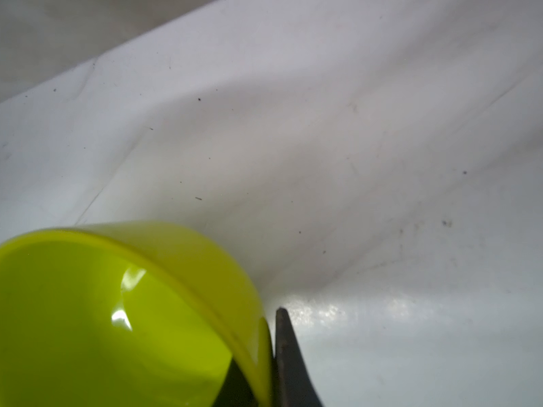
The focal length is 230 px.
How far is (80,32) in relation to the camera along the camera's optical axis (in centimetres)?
7.3

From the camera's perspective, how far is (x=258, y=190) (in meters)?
0.12

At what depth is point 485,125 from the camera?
100 mm

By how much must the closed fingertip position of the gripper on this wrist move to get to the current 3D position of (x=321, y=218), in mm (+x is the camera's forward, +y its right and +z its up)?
(21, 29, 39)

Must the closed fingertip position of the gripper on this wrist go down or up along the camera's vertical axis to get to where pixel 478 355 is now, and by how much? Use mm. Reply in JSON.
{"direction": "down", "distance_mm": 20}

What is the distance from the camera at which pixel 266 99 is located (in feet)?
0.37

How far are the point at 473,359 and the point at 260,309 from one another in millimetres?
104

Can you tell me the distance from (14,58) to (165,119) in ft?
0.19

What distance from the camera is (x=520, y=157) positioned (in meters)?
0.10

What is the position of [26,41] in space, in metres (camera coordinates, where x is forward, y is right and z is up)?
(0.070, -0.081, 0.051)

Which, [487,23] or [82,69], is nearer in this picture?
[487,23]

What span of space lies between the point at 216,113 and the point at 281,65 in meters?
0.04

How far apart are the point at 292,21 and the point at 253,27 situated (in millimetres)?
20

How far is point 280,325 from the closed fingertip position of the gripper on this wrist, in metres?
0.02

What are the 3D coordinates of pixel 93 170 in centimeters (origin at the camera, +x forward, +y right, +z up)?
(13.6, -11.0, 1.9)

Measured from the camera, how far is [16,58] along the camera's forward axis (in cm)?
7.5

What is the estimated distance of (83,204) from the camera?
14.0 centimetres

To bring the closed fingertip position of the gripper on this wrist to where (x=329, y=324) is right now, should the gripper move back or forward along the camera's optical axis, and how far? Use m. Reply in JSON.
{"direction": "forward", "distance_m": 0.028}

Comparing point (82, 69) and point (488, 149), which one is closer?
point (488, 149)

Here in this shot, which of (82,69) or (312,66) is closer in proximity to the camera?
(312,66)

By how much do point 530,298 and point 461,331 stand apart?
3.1cm

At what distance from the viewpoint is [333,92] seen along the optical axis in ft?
0.35

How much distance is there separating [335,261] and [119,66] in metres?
0.16

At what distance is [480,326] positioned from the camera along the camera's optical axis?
111 millimetres

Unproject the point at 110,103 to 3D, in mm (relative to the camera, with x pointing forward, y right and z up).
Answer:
(128, -95, 55)
